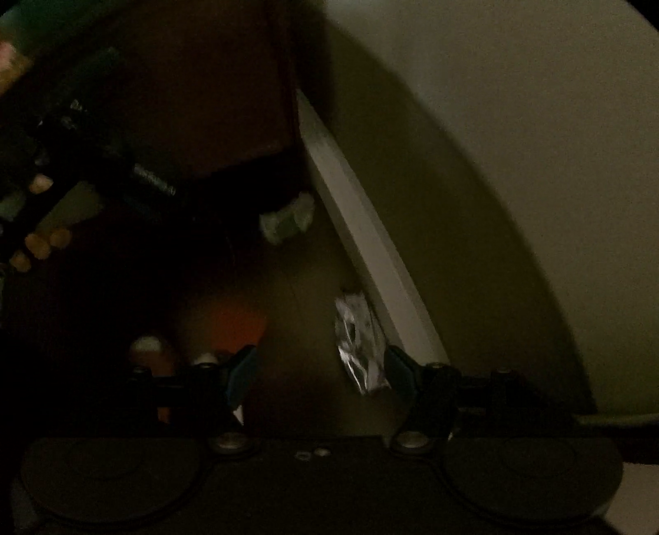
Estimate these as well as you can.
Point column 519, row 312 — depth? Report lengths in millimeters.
207 mm or so.

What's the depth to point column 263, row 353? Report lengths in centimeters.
Estimated at 49.4 cm.

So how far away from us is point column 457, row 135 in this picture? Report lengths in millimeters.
Somewhere near 203 mm.

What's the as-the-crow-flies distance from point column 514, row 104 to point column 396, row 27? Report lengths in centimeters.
Around 14.4 cm, point to point.

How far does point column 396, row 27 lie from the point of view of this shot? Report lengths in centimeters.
Roughly 19.4 cm from the viewpoint.

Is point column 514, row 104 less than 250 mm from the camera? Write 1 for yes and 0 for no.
1

